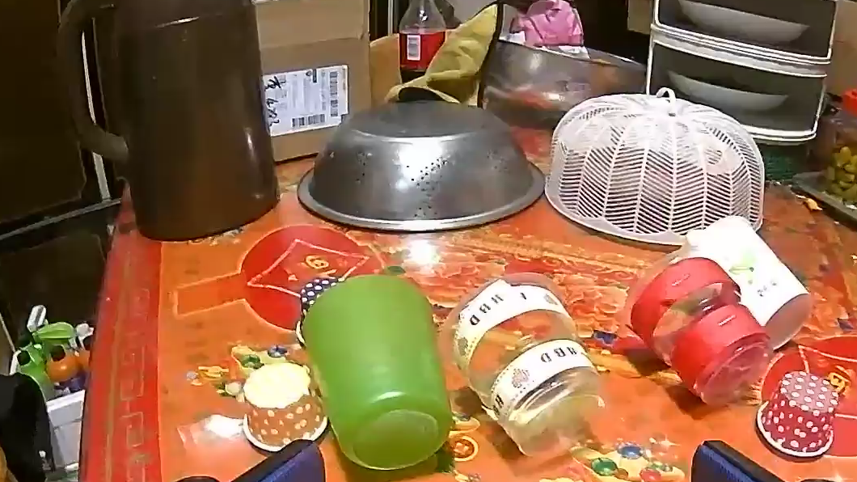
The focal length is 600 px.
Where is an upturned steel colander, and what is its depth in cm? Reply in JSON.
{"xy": [423, 173], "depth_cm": 52.4}
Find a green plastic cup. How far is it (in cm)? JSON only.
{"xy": [378, 371], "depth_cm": 26.8}
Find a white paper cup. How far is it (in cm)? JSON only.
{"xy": [750, 270], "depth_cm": 36.5}
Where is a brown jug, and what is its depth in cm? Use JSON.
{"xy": [183, 100], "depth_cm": 44.3}
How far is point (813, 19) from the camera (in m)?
0.583
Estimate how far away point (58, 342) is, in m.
0.898
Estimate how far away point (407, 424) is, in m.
0.268
